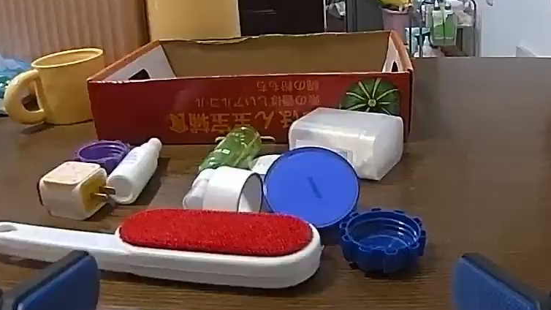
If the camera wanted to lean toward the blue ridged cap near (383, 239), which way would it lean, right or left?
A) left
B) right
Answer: B
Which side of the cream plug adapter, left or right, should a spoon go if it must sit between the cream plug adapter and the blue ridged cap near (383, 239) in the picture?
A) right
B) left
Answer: A
